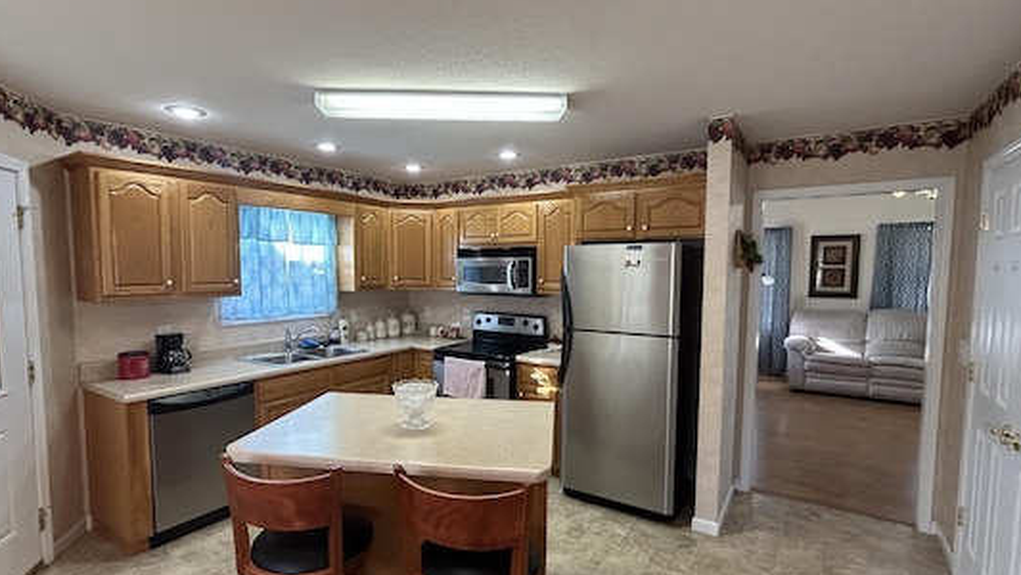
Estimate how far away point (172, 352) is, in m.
3.271
